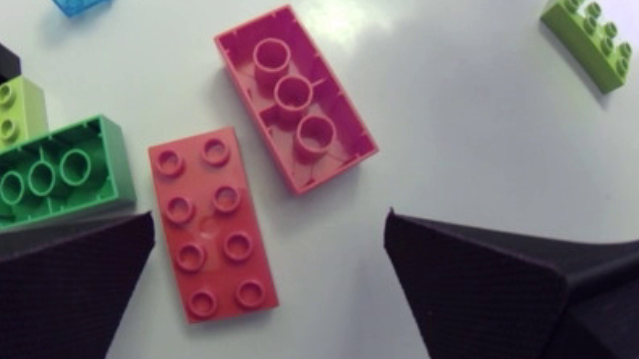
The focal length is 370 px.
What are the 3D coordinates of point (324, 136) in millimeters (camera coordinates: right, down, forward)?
(2, -15, 127)

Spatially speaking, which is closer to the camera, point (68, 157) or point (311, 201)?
point (68, 157)

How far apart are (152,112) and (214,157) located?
0.136ft

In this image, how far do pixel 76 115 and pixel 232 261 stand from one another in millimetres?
93

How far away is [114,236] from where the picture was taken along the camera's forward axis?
8.1 centimetres

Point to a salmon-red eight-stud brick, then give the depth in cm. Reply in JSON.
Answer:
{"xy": [211, 223], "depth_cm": 11.4}

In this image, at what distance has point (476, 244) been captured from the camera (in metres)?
0.072

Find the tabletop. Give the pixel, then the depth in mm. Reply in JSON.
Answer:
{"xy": [461, 57], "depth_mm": 156}

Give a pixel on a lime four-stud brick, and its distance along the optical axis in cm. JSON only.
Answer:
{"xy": [8, 115], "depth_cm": 10.8}

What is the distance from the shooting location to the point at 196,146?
116 millimetres

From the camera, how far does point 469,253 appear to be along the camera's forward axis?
7.4cm

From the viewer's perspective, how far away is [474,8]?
0.161 meters

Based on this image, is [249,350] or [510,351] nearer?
[510,351]

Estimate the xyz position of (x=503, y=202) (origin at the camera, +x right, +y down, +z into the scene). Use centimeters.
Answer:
(8.3, 1.3, 15.1)

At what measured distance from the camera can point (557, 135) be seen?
0.523 ft

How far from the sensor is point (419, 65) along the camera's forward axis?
15.3cm

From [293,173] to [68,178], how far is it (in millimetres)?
81

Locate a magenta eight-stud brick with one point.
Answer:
(295,99)

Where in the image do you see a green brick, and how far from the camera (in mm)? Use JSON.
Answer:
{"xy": [57, 172], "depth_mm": 109}

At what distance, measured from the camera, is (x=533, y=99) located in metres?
0.159

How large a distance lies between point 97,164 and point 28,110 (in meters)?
0.044

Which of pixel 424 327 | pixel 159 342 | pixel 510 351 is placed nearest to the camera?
pixel 510 351
